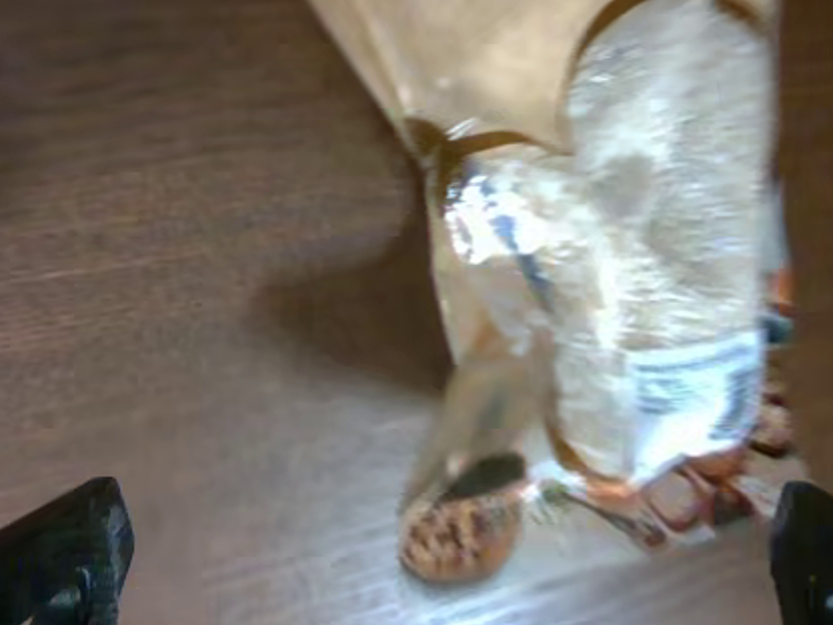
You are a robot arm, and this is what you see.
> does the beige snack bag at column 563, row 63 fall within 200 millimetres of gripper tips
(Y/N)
Y
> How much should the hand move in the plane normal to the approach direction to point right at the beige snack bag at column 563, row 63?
26 millimetres to the right, 53 millimetres up
